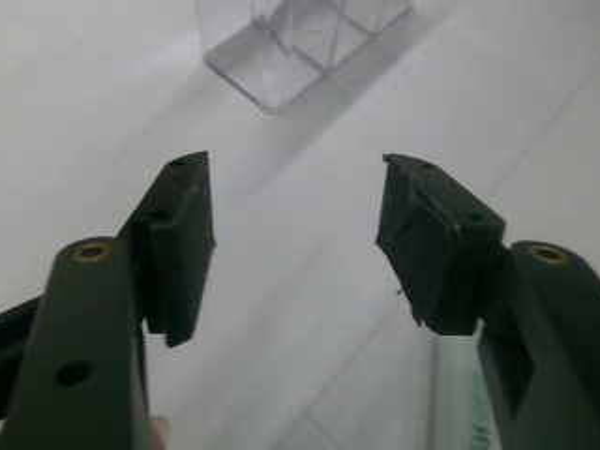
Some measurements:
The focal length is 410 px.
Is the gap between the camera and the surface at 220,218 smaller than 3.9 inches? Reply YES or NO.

NO.

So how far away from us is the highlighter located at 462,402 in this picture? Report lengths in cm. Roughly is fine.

15 centimeters.

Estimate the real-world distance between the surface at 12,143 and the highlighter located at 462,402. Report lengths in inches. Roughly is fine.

9 inches.

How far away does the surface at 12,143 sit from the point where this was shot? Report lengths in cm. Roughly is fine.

19 centimeters.

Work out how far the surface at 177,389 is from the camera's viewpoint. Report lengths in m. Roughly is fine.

0.15 meters.

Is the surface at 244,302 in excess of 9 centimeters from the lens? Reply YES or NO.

YES.

